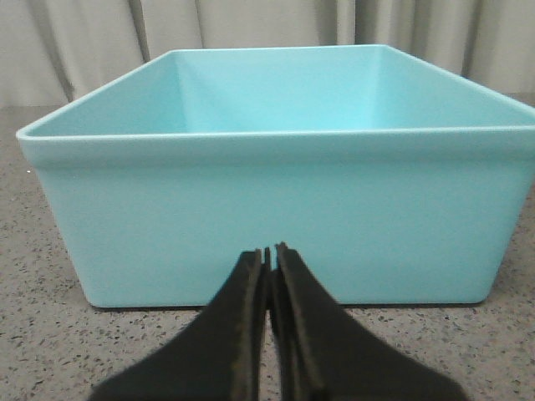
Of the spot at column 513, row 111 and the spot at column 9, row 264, the spot at column 9, row 264 is lower.
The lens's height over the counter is 15.8 centimetres.
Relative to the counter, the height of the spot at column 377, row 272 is 2.5 centimetres.
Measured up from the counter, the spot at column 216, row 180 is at 8.1 centimetres.
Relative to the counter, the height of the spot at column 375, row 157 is 9.0 centimetres.
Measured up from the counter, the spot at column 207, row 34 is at 9.9 centimetres.
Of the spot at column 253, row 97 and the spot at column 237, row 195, the spot at column 253, row 97 is lower.
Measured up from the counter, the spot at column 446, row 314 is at 0.0 centimetres.
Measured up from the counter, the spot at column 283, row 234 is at 5.0 centimetres.
